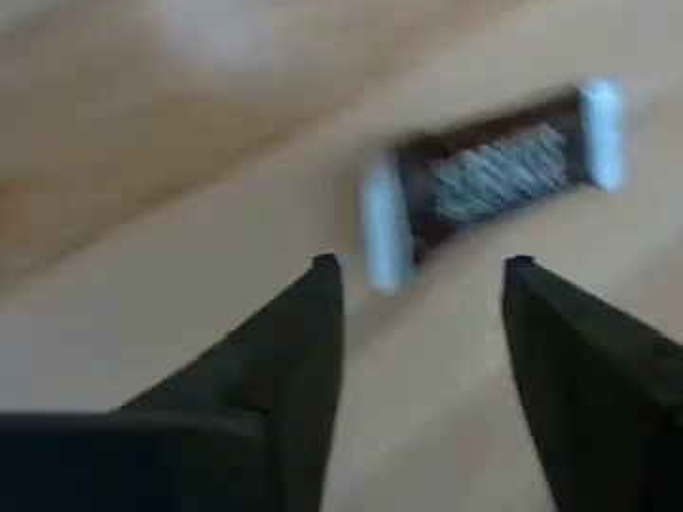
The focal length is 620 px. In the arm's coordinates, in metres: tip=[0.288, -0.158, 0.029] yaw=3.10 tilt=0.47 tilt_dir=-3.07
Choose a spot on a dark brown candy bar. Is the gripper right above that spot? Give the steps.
Dark brown candy bar: pixel (463, 173)
Spot straight below the gripper: (339, 217)
Gap right in the picture: about 0.032 m
Gap up in the picture: about 0.007 m
Picture right, in the arm's axes = (cos(yaw), sin(yaw)) = (cos(3.10), sin(3.10)) = (-0.999, 0.042)
Picture up, in the arm's axes = (-sin(yaw), cos(yaw)) = (-0.042, -0.999)
Move = gap right * picture right + gap up * picture up = 0.032 * (-0.999, 0.042) + 0.007 * (-0.042, -0.999) = (-0.032, -0.006) m
New position = tip + move = (0.288, -0.158) + (-0.032, -0.006) = (0.256, -0.164) m
Length of the move = sqrt((-0.032)^2 + (-0.006)^2) = 0.033 m
Lined up (within 0.02 m)? 0.033 >= 0.02, so no
